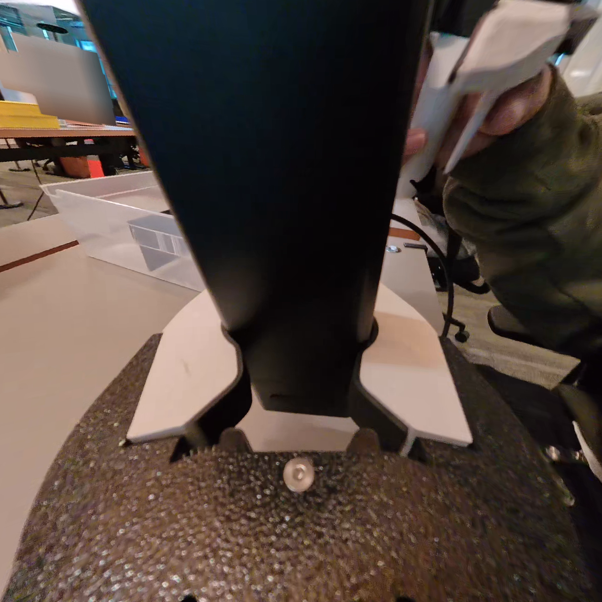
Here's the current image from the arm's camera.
Q1. which of point (296,398) and point (503,114) does the camera see from farther away
A1. point (503,114)

Q2. which of point (383,312) and point (441,411) does the camera see from farther away
A2. point (383,312)

Q3. which of point (526,330) and point (489,299) does the camera see from farther away
A3. point (489,299)

Q4. From this vantage point, how far off is point (230,155)? Give it in mm. Leave out the unit.
A4. 46

Q5. What's the length of the vector from point (526,330) to point (489,299)? Give it in mm. Leave out the unit.
A5. 1749

